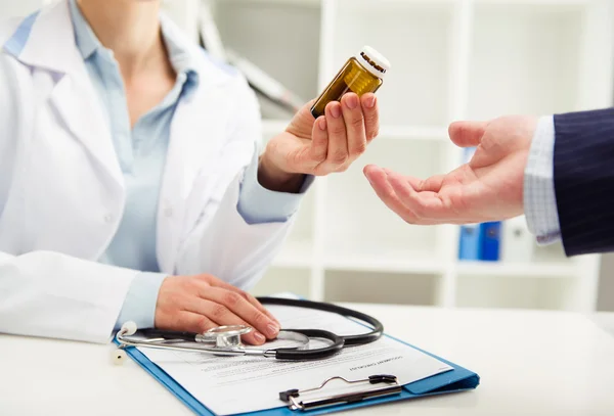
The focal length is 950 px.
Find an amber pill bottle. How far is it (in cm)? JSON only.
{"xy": [354, 79], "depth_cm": 102.4}
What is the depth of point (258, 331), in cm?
105.8
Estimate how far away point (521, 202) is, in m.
0.90
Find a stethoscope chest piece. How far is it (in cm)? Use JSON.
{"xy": [225, 336], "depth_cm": 100.7}
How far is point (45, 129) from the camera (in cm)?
131.2
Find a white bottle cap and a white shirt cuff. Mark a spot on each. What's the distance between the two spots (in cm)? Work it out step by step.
White bottle cap: pixel (374, 61), depth ~ 100.7 cm
White shirt cuff: pixel (541, 185), depth ~ 88.1 cm
Difference across the image ~ 19.8 cm
Depth difference = 100.7 - 88.1 = 12.6 cm
Total distance = sqrt(difference across the image**2 + depth difference**2) = sqrt(19.8**2 + 12.6**2) = 23.5 cm
